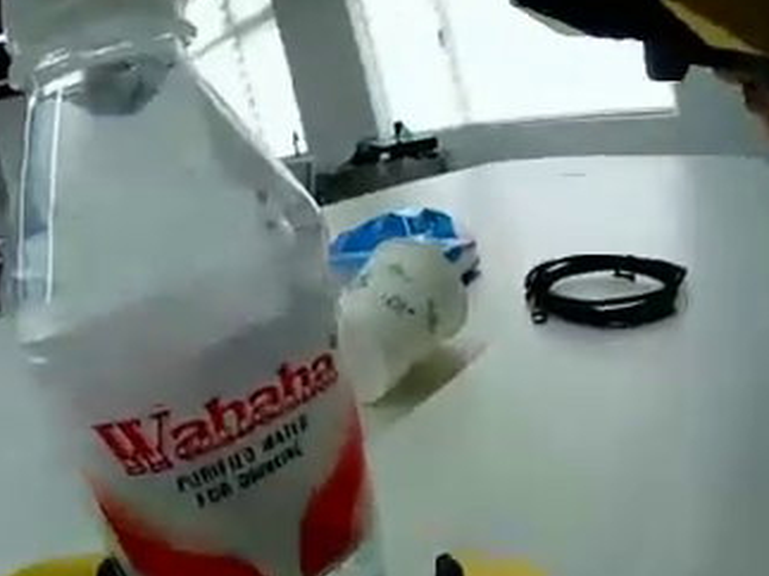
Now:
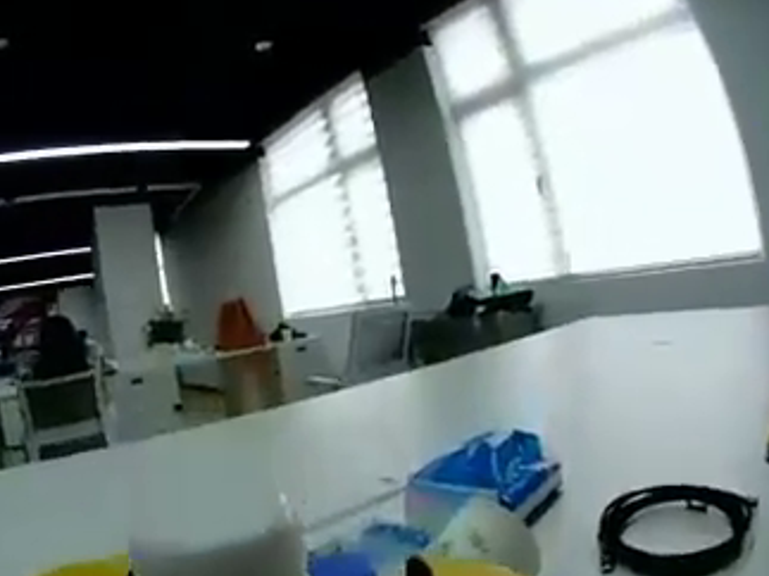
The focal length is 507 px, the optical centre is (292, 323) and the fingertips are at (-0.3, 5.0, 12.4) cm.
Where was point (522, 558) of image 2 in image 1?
[448, 295]
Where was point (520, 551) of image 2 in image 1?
[444, 287]
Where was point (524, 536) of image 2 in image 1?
[448, 274]
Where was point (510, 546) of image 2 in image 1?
[434, 279]
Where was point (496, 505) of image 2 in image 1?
[414, 246]
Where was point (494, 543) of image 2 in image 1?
[416, 274]
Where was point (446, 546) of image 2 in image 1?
[366, 277]
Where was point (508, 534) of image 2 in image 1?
[430, 268]
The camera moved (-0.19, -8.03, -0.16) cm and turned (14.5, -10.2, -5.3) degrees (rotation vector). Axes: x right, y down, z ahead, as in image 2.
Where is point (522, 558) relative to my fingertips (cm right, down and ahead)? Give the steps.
Same point in image 1: (448, 295)
Lens distortion: too large to triangulate
Depth by eye ≈ 25.1 cm
Right of the camera ≈ 13.5 cm
Down from the camera ≈ 13.7 cm
Offset = (right, down, depth) - fingertips = (13.5, 13.7, 25.1) - (-0.3, 5.0, 12.4) = (13.8, 8.7, 12.7) cm
Would closing now pinch that exact spot? no
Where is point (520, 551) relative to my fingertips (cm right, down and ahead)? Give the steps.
Same point in image 1: (444, 287)
Lens distortion: too large to triangulate
Depth by eye ≈ 25.3 cm
Right of the camera ≈ 13.4 cm
Down from the camera ≈ 13.3 cm
Offset = (right, down, depth) - fingertips = (13.4, 13.3, 25.3) - (-0.3, 5.0, 12.4) = (13.7, 8.3, 12.9) cm
Would closing now pinch that exact spot? no
